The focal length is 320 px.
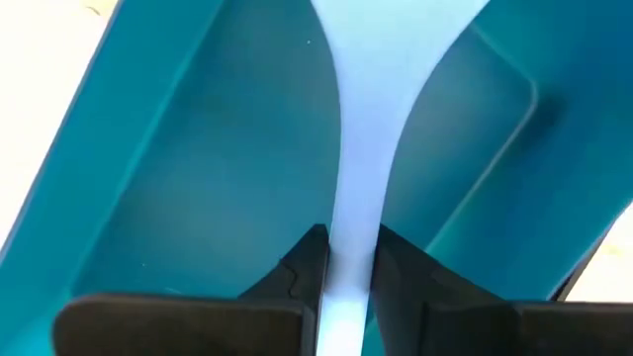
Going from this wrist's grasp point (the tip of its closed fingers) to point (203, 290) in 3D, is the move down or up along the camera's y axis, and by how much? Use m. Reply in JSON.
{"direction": "down", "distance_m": 0.042}

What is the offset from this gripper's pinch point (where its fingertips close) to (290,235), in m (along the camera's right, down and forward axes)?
(-0.025, 0.012, 0.067)

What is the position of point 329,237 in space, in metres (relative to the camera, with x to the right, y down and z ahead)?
(0.004, 0.016, 0.090)

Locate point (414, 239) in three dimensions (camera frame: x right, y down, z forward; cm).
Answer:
(6.0, 3.6, 19.4)

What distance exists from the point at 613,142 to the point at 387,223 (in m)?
0.113

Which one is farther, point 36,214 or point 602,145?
point 602,145

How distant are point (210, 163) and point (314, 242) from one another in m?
0.091

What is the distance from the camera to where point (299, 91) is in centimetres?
15.4

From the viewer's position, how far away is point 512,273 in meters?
0.158

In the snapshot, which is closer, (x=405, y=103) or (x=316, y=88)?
(x=405, y=103)

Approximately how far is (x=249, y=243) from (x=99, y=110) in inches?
3.88

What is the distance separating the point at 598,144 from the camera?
15.2cm

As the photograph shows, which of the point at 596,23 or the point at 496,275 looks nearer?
the point at 596,23

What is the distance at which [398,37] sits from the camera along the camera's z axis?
2.83 inches

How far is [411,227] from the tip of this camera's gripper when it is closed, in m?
0.095

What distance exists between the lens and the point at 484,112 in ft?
0.588

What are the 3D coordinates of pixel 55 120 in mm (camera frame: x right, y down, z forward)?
(-116, -27, 141)

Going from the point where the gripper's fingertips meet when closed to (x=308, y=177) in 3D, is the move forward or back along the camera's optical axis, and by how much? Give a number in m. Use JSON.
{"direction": "forward", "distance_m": 0.059}

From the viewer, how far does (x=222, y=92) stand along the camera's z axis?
0.486ft

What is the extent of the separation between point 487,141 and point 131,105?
181 mm

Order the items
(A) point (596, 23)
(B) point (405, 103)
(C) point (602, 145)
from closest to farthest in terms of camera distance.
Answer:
1. (B) point (405, 103)
2. (A) point (596, 23)
3. (C) point (602, 145)

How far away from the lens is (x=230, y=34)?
0.141 metres

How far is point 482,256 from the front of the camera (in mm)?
175

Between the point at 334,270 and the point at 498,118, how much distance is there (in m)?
0.149

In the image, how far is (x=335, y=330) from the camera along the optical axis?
93mm

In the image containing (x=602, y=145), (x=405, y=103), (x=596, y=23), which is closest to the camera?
(x=405, y=103)

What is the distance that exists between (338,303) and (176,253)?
111 millimetres
